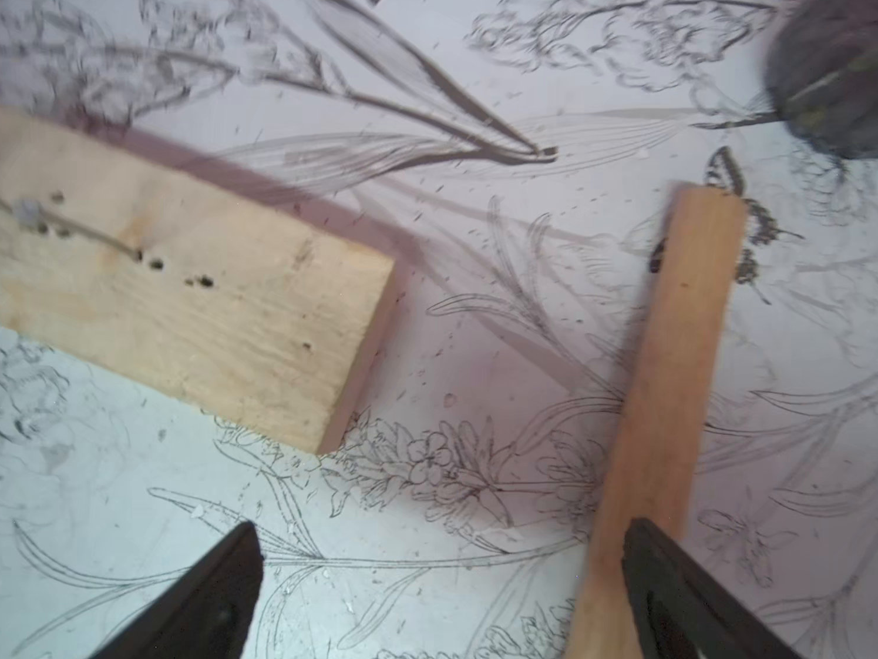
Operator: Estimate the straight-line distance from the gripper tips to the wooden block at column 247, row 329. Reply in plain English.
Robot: Distance from the fingertips to the wooden block at column 247, row 329: 11.1 centimetres.
